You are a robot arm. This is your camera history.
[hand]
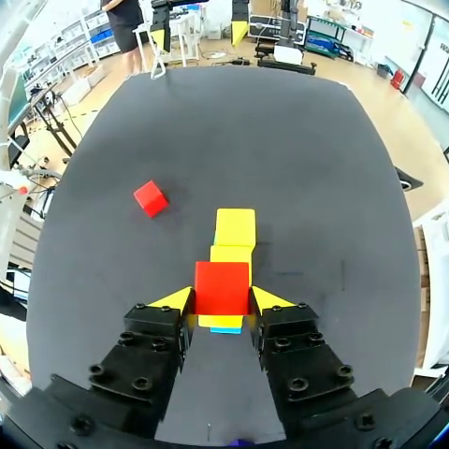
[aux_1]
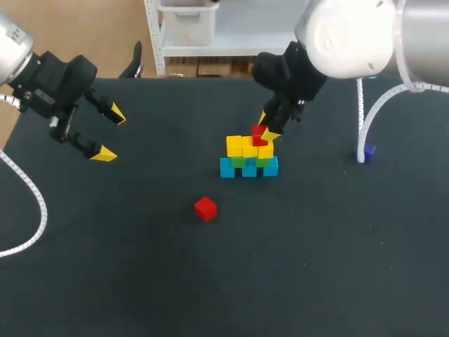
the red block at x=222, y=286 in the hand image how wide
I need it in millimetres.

32 mm.

